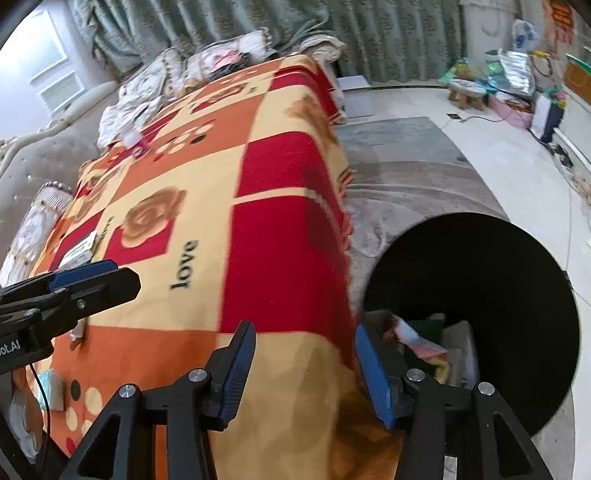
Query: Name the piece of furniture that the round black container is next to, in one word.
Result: Bed
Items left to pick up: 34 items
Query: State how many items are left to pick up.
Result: There are 34 items left to pick up.
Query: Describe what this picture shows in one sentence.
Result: A robot's grippers are in a bedroom beside a bed with a patchwork-patterned cover, with a round black container holding some items to the right.
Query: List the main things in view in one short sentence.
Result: In view are a bed with a colourful cover, a round black container, a grey rug, patterned curtains, assorted clutter and black gripper jaws.
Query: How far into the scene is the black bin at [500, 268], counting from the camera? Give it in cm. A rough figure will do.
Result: 19
